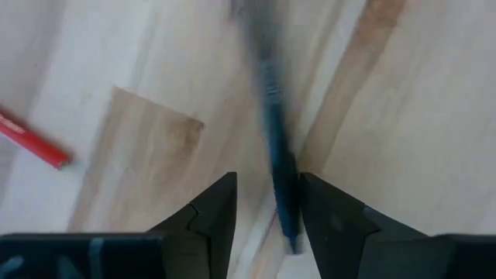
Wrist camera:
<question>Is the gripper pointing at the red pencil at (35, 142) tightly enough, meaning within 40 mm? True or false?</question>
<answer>false</answer>
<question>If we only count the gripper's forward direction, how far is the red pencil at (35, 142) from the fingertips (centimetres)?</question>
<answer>roughly 0.6 cm</answer>
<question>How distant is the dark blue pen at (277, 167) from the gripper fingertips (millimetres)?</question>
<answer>roughly 11 mm</answer>
